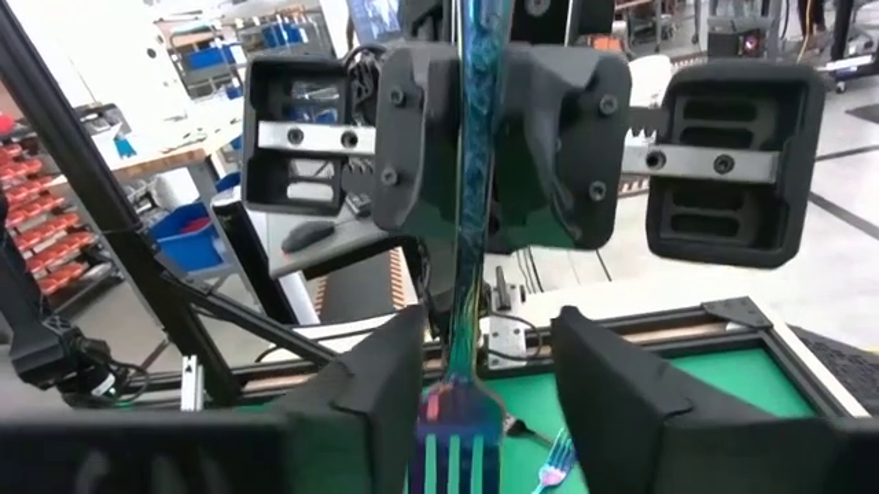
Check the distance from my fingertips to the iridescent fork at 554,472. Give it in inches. 16.6
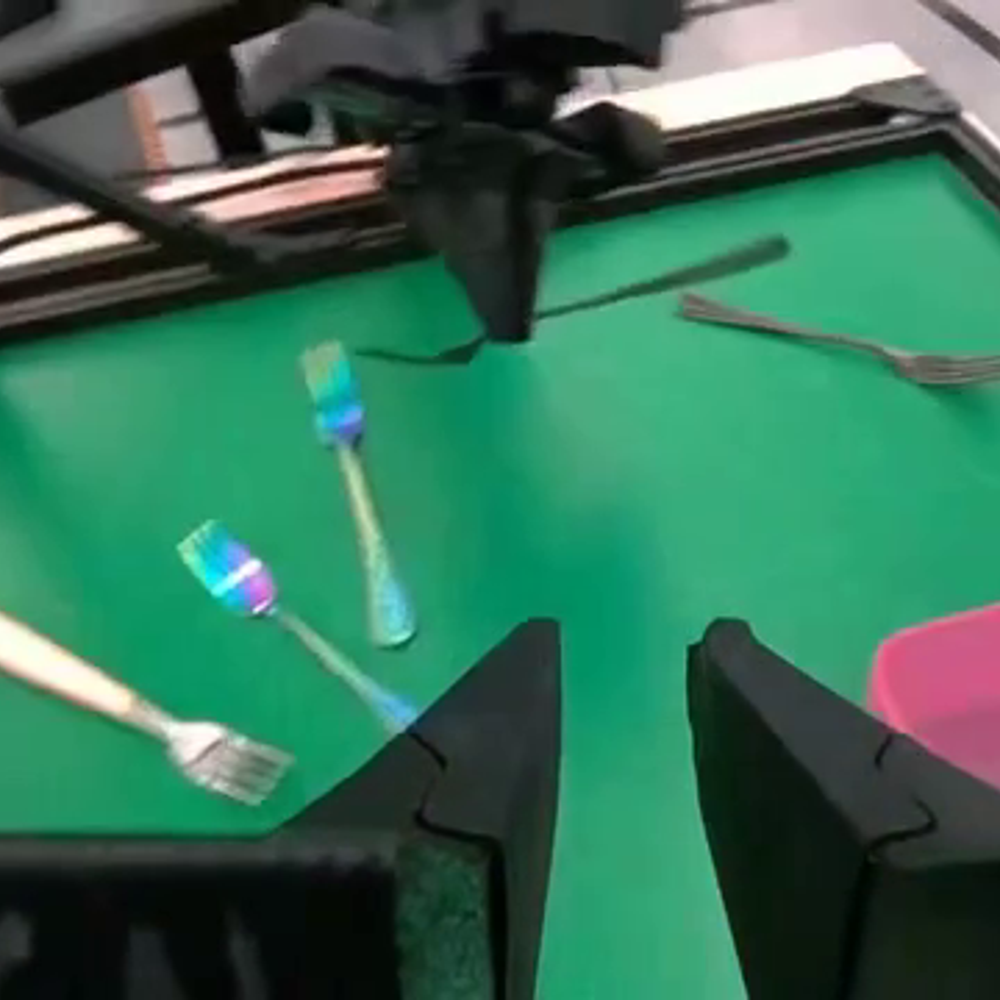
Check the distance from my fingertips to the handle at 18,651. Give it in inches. 16.3
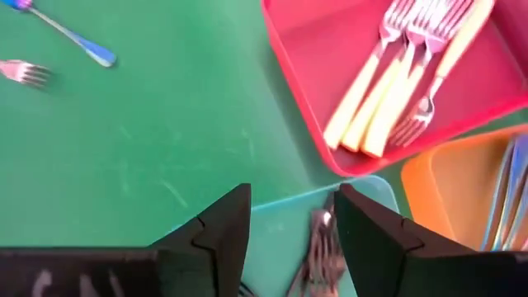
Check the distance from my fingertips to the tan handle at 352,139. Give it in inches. 7.0
